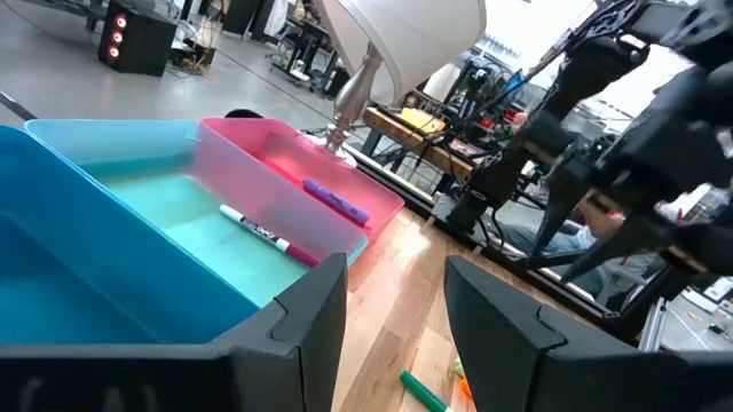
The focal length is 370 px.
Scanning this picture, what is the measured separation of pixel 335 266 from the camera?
9.5cm

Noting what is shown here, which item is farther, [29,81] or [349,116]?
[29,81]

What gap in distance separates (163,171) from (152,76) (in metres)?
3.444

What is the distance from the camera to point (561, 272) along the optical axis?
79.6 centimetres

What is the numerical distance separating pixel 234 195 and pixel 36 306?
0.738 feet

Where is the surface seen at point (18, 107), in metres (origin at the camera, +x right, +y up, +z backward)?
(-1.824, 0.535, -1.920)

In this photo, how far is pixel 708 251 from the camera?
0.272m

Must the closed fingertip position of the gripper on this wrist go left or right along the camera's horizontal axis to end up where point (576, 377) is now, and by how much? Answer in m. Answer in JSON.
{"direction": "right", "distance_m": 0.019}

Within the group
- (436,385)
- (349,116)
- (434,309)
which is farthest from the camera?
(349,116)

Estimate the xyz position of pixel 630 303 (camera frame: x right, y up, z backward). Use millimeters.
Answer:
(491, -177, -690)

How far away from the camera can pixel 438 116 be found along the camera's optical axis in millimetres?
2393

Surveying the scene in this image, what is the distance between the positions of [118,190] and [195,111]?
300.0 cm

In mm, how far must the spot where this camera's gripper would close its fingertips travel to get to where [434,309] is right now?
381

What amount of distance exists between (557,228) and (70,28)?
175.48 inches

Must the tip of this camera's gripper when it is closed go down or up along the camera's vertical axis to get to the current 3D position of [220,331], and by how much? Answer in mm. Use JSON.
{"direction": "down", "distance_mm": 59}

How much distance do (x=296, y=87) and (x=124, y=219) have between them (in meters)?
5.228

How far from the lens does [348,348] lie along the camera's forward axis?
338mm

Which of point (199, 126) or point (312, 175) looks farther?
point (312, 175)

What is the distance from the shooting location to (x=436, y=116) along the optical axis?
2385 millimetres

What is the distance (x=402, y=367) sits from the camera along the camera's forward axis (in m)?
0.349

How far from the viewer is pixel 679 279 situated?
2.125 feet

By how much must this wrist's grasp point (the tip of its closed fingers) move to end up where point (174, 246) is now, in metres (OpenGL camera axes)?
(-0.134, -0.005, -0.126)

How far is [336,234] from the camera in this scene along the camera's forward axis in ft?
1.322

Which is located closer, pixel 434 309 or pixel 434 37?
pixel 434 309

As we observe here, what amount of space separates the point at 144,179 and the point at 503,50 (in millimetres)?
4301

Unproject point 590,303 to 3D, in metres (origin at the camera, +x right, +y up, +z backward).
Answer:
(0.447, -0.191, -0.743)

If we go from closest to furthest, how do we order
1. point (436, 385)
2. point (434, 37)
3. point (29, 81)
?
point (436, 385)
point (434, 37)
point (29, 81)
